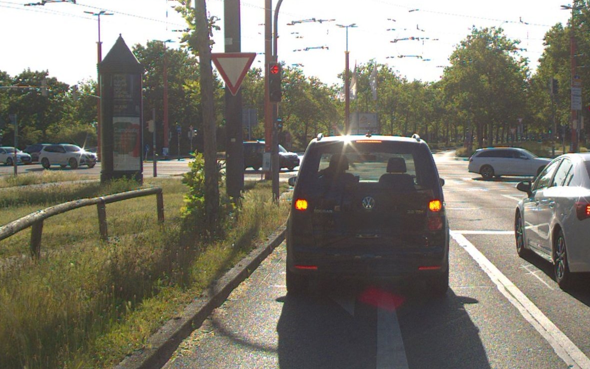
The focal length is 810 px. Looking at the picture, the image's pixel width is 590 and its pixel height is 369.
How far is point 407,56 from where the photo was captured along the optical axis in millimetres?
35708

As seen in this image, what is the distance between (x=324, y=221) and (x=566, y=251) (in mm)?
2904

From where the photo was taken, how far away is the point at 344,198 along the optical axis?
800 cm

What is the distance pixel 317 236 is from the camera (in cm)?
815

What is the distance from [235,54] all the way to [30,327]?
919 centimetres

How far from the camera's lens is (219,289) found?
26.5 feet

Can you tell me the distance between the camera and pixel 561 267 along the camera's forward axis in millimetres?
9113

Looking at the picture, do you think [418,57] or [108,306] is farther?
[418,57]

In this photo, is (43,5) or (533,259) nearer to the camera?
(533,259)

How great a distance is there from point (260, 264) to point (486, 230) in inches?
235

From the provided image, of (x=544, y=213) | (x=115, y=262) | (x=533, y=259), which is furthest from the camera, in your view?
(x=533, y=259)

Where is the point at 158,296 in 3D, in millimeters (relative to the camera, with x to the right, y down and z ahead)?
(-1257, 987, 7727)

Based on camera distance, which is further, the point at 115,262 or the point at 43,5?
the point at 43,5

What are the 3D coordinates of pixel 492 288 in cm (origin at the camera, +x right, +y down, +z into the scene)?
(214, 108, 869)

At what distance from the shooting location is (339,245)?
8018 mm

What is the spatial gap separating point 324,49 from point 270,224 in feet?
64.4

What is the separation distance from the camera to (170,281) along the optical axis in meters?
8.23

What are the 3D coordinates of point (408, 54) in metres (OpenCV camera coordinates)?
(5.13, -5.59, 36.15)

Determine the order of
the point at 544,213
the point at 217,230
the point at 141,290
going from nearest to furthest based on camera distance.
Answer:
the point at 141,290
the point at 544,213
the point at 217,230

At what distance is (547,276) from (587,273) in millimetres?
874

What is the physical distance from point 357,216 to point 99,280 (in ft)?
8.23

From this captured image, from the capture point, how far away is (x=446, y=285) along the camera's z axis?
8.30 metres

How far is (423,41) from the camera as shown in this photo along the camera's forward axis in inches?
1407
